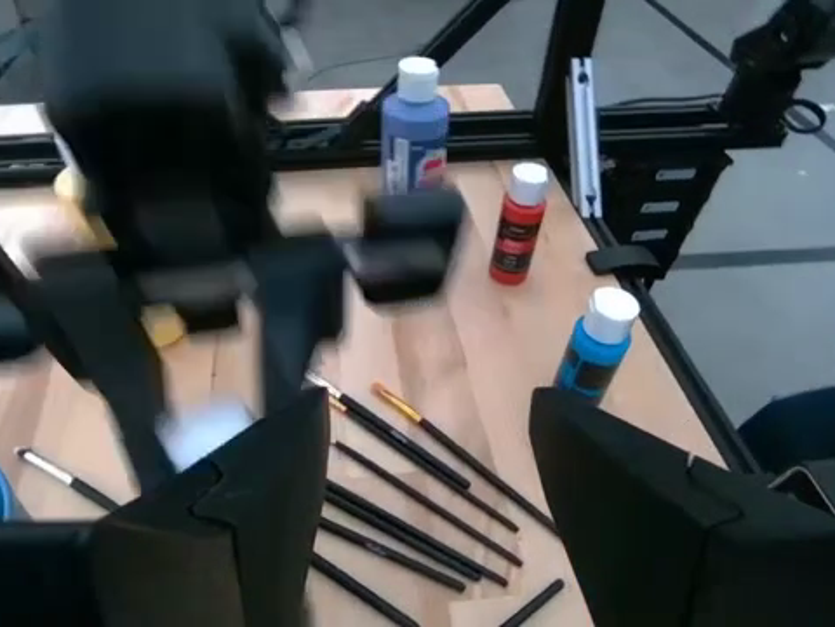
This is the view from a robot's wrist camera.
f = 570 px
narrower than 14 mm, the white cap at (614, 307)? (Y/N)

N

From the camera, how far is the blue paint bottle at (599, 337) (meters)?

0.324

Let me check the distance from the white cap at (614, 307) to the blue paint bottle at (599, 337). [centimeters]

1.9

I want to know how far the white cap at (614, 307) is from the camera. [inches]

12.5

